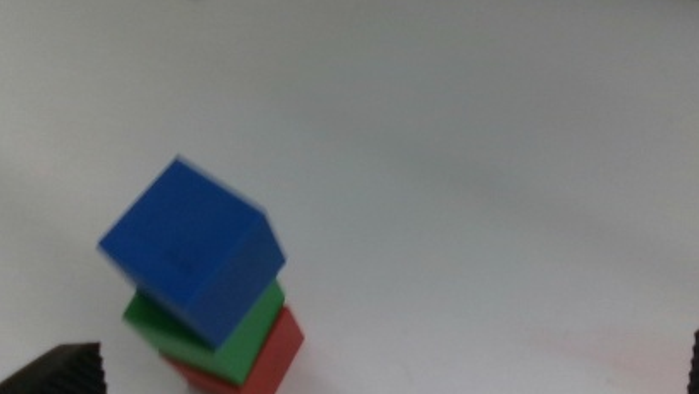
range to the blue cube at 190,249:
30.6 centimeters
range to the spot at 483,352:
42.0 centimeters
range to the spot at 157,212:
31.6 centimeters
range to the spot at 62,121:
52.8 centimeters
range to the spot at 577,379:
40.7 centimeters
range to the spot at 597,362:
41.0 centimeters
